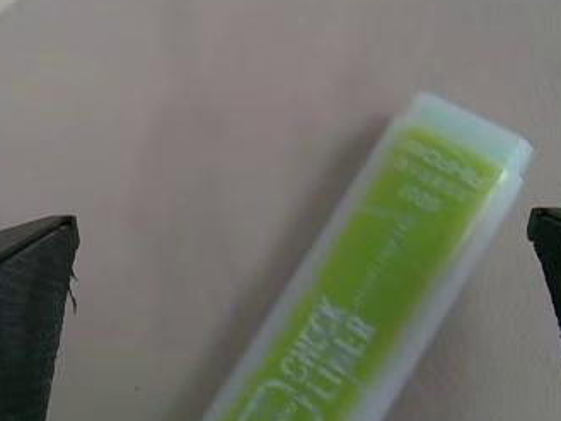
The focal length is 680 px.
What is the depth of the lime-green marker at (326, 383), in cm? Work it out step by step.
Physical size ≈ 2.5 cm
Edge pixels: (255, 338), (383, 419)
Size in the image = √((383 - 255)² + (419 - 338)²) = 151 px
Distance from the camera = focal length · physical size / size in the image = 680 · 2.5 / 151 = 11.3 cm
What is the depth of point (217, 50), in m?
0.15
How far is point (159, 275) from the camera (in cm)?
13.5
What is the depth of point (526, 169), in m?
0.13
